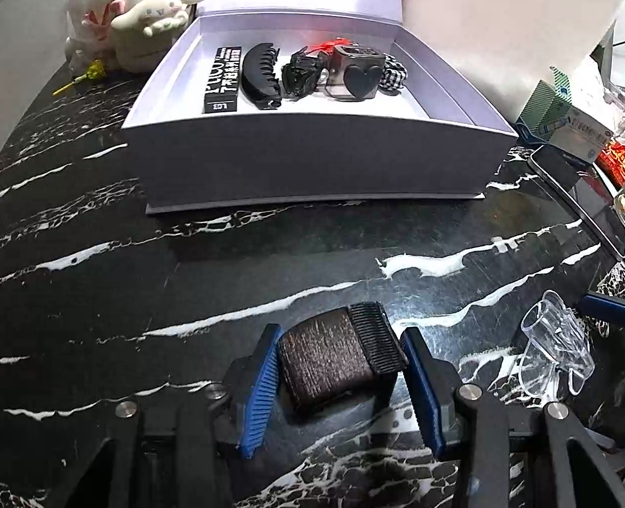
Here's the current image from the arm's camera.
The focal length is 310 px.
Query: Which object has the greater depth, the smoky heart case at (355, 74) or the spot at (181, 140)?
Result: the smoky heart case at (355, 74)
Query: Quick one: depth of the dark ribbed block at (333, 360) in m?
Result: About 0.088 m from the camera.
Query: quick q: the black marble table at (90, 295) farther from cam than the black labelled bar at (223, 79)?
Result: No.
